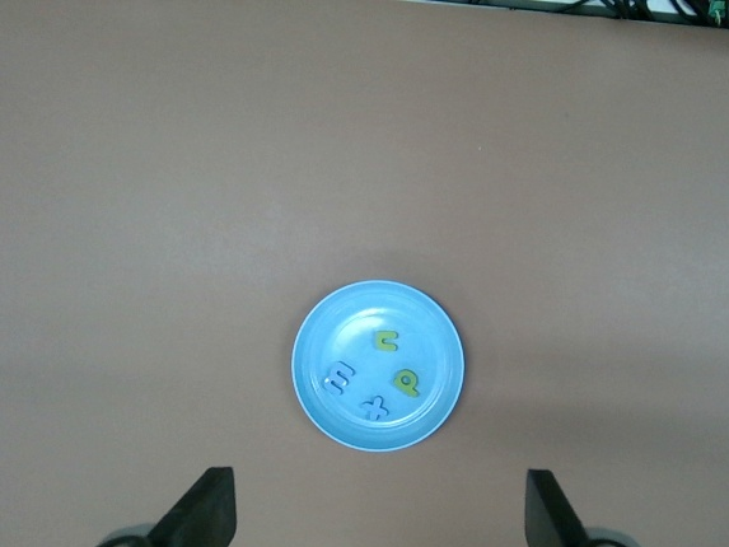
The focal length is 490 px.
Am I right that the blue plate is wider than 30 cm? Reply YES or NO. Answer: NO
